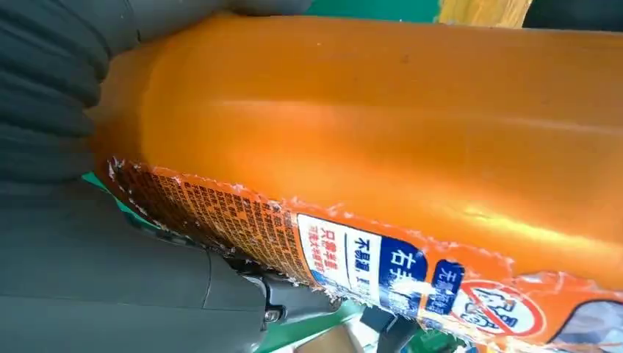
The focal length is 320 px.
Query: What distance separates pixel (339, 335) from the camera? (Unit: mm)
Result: 762 millimeters.
